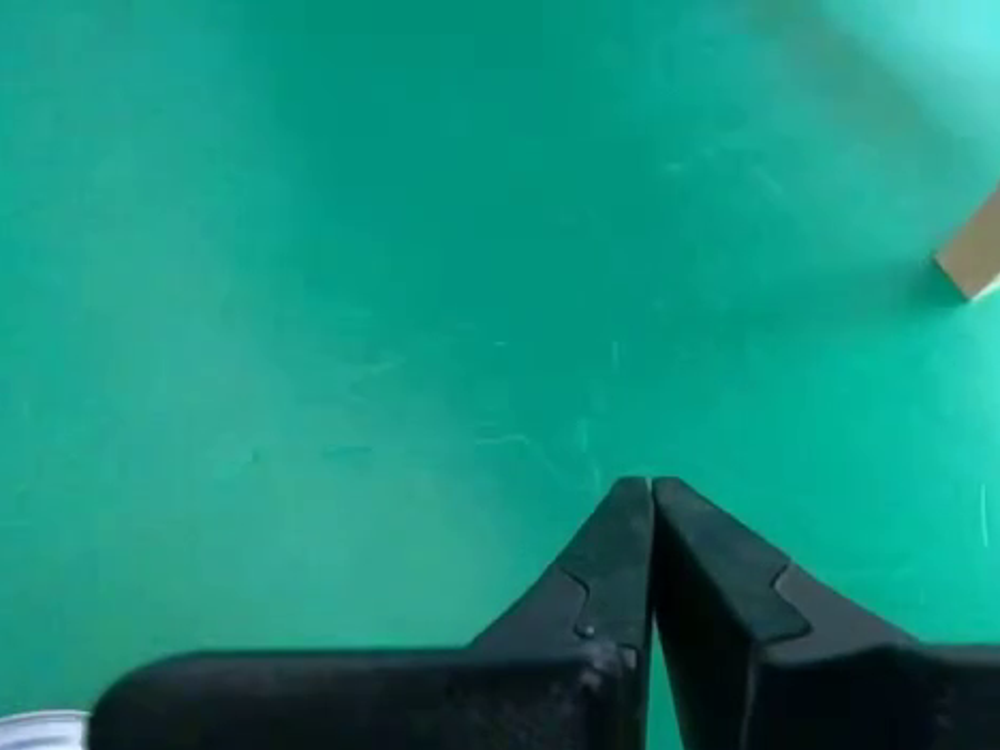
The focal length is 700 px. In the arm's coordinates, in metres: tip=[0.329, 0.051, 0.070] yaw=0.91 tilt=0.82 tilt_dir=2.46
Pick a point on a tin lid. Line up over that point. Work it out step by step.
Tin lid: pixel (33, 740)
Going straight down, the gripper lands at: (617, 598)
Error right in the picture: about -0.137 m
Error up in the picture: about -0.036 m
Picture right, in the arm's axes = (cos(yaw), sin(yaw)) = (cos(0.91), sin(0.91)) = (0.614, 0.790)
Picture up, in the arm's axes = (-sin(yaw), cos(yaw)) = (-0.790, 0.614)
Move = error right * picture right + error up * picture up = -0.137 * (0.614, 0.790) + (-0.036) * (-0.790, 0.614) = (-0.056, -0.130) m
Target = tip + move = (0.329, 0.051) + (-0.056, -0.130) = (0.273, -0.079) m
Length of the move = sqrt((-0.056)^2 + (-0.130)^2) = 0.142 m
Lined up already (within 0.02 m)? 0.142 >= 0.02, so no
